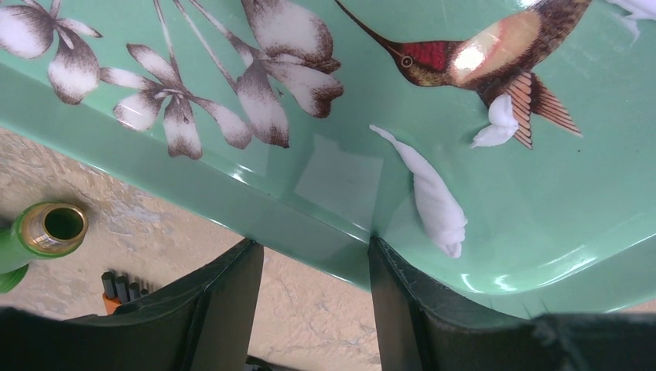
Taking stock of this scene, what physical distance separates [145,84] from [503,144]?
4.90 inches

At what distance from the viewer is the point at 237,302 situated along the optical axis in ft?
0.327

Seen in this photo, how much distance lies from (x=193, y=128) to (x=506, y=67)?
0.108 m

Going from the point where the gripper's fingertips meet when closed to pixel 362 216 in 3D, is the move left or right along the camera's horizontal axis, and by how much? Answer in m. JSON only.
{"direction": "right", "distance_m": 0.020}

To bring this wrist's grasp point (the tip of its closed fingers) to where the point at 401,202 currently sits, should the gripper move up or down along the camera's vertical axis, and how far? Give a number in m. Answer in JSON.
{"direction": "up", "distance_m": 0.019}

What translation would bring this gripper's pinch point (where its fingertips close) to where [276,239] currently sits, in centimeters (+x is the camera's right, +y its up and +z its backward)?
(-1.7, 0.2, 0.5)

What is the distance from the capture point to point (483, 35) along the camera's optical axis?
89 mm

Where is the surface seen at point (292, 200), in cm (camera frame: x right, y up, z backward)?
(-1.7, -0.5, -14.3)

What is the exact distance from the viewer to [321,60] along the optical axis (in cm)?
10.0

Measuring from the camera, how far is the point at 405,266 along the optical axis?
0.104 meters

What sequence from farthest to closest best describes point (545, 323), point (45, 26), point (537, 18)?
point (45, 26) → point (537, 18) → point (545, 323)

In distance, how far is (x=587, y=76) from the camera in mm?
93

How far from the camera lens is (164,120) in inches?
4.93

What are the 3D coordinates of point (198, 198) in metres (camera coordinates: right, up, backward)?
(-0.055, -0.004, -0.136)

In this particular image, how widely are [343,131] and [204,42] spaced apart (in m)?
0.052

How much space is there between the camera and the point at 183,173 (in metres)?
0.135

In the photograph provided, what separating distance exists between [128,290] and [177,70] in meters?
0.161

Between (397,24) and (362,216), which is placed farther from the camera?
(362,216)

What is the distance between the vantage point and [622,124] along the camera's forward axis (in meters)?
0.100

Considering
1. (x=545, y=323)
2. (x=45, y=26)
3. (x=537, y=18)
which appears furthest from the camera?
(x=45, y=26)

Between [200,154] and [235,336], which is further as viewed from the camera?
[200,154]

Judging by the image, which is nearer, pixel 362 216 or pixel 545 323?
pixel 545 323

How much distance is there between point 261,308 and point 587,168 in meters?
0.186

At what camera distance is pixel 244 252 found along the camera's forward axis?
11.4 cm

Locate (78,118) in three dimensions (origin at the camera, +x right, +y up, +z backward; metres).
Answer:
(-0.097, 0.026, -0.125)

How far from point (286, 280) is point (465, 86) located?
0.138 metres

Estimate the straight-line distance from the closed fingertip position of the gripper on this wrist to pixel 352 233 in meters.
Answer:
0.017
